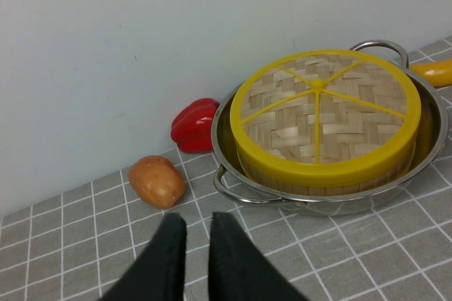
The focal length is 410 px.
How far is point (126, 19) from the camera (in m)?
0.510
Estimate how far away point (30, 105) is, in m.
0.541
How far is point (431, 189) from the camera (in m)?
0.490
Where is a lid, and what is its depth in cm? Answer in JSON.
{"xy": [325, 121], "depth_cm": 46.7}
